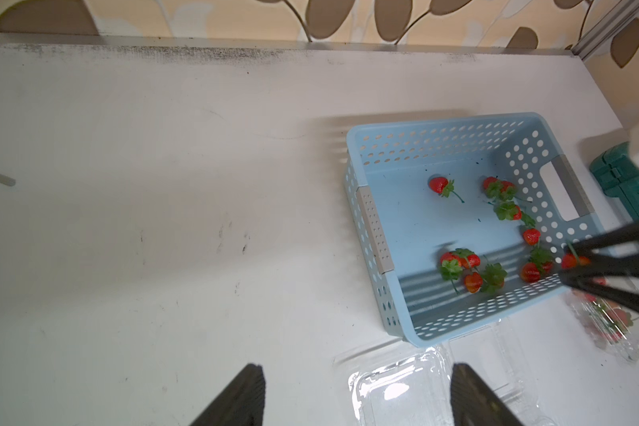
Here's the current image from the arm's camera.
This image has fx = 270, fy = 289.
fingertips to the blue basket at x=432, y=126, full move in tool frame pls
(in inches) Round it.

right 3 inches, up 2 inches, forward 11 inches

